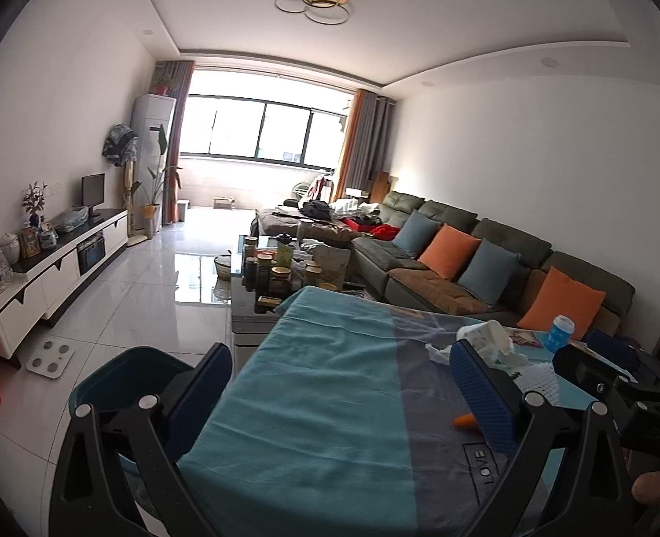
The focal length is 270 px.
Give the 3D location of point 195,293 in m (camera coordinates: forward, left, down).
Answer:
(1.830, 1.000, 0.186)

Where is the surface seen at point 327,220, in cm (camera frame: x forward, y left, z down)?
(305.2, 3.4, -54.5)

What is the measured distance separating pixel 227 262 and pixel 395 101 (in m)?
3.504

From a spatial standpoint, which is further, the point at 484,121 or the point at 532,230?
the point at 484,121

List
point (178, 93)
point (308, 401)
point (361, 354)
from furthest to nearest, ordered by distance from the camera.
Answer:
point (178, 93)
point (361, 354)
point (308, 401)

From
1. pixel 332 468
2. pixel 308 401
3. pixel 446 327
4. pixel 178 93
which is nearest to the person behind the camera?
pixel 332 468

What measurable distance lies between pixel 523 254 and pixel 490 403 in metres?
1.925

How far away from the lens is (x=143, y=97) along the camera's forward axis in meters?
2.173

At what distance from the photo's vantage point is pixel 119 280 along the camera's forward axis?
1.706 meters

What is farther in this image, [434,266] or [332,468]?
[434,266]

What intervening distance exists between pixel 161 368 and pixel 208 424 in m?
0.190

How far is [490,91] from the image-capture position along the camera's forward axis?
1.933 metres

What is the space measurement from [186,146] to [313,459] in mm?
5318

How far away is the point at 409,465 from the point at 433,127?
3438mm

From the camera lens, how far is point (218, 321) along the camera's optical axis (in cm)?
157.6

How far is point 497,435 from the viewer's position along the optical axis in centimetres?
6.0

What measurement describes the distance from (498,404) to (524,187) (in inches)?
91.31

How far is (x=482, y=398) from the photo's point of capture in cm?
7.3

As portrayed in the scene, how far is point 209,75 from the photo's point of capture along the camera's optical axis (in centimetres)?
303.0

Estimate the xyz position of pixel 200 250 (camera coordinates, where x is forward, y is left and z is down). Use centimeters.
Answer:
(265.8, 138.7, -19.0)

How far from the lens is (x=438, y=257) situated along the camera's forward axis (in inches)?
78.79

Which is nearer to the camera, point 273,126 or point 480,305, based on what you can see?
point 480,305

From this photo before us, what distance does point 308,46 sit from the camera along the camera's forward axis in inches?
89.69
